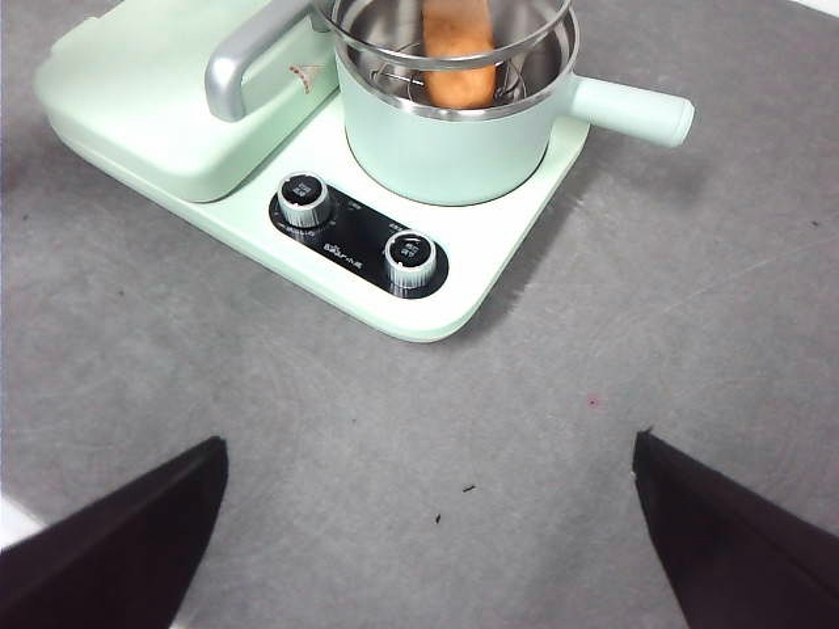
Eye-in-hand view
**The chrome handle: left or right of the hand?
(A) right (B) left**
B

**How far does the camera sit from the chrome handle?
(A) 613 millimetres (B) 374 millimetres (C) 1004 millimetres**
B

**Tell me whether the chrome handle is above or below the gripper axis in the wrist view, and how far.
(A) 88 millimetres up (B) 88 millimetres down**
A

